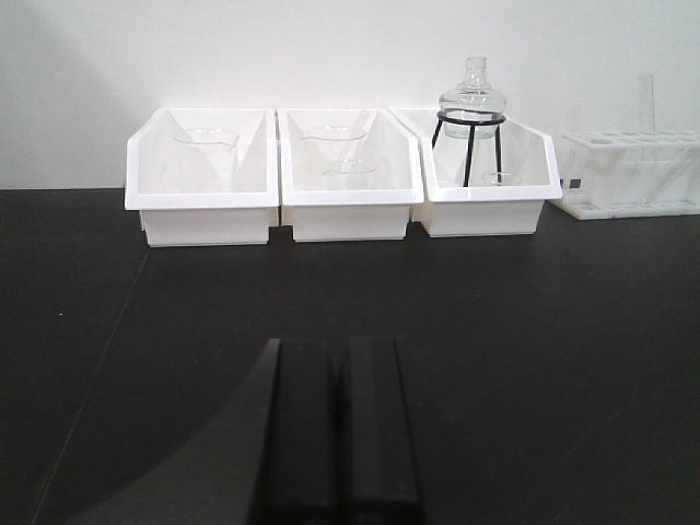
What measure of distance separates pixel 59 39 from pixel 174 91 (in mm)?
149

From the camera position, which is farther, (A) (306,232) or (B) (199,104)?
(B) (199,104)

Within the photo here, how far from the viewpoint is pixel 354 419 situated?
0.085 m

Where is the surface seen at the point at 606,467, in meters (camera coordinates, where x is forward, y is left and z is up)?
(0.328, -0.162, -0.137)

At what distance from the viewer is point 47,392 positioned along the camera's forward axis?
377 millimetres

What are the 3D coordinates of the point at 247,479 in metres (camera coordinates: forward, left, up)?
(0.069, 0.011, -0.030)

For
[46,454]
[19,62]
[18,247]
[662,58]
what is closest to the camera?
[46,454]

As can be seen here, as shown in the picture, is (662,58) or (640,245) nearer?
(640,245)

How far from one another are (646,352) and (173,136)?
578 millimetres

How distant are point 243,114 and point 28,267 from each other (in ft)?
1.107

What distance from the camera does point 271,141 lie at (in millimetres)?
612

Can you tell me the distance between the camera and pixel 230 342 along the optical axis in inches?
17.18

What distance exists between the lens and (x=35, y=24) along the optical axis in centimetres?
68.1

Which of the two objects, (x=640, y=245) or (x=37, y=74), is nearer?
(x=640, y=245)

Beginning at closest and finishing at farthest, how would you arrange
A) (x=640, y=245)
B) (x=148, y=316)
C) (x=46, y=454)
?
(x=46, y=454) → (x=148, y=316) → (x=640, y=245)

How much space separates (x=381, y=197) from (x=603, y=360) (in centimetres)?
26.7

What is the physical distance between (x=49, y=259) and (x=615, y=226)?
660mm

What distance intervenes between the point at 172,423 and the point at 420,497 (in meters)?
0.318

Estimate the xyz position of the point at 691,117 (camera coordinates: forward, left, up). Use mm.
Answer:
(855, -559, 194)

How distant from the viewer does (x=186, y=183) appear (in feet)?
2.275

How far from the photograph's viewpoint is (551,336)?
0.457 m

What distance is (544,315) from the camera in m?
0.487

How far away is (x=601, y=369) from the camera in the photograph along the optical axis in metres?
0.418
